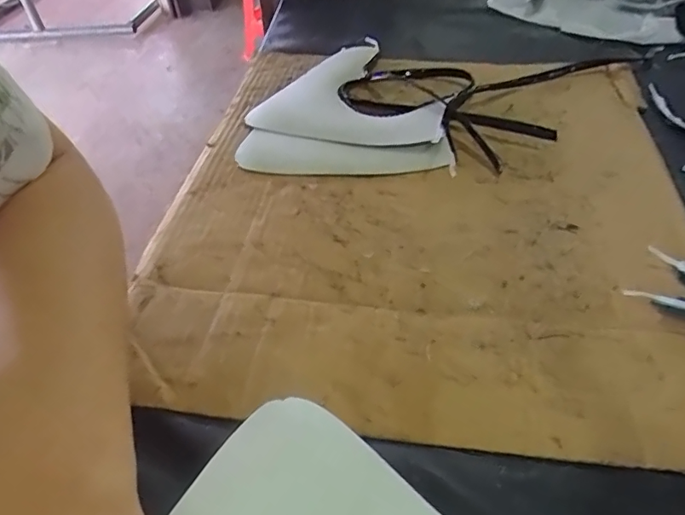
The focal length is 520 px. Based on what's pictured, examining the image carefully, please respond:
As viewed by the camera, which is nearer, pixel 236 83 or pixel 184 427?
pixel 184 427

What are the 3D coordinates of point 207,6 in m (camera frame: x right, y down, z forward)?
(-0.651, -1.209, 2.517)

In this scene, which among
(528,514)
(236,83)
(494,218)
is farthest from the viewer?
(236,83)

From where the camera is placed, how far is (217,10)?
2491 mm

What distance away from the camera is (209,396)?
26.7 cm

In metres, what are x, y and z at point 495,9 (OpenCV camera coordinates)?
(0.184, -0.297, 0.627)

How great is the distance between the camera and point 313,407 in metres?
0.260

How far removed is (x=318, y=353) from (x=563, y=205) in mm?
209

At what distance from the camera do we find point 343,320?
12.05 inches

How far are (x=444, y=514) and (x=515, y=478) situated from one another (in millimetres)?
38

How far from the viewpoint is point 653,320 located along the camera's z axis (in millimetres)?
293

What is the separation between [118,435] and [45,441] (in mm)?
25

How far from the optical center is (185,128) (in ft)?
5.745

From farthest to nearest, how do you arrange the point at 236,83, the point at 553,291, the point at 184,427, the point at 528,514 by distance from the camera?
the point at 236,83 → the point at 553,291 → the point at 184,427 → the point at 528,514

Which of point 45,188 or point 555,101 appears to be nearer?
point 45,188

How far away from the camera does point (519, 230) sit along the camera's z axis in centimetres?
35.1

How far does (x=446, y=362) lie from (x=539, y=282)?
8.8cm

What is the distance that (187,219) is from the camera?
0.370m

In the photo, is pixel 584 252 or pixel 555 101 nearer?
pixel 584 252

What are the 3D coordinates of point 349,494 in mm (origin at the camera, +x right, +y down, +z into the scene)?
(3, 105, 230)

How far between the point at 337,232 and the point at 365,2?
445 millimetres

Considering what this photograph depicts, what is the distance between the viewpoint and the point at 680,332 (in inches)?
11.24

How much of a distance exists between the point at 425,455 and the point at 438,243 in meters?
0.146
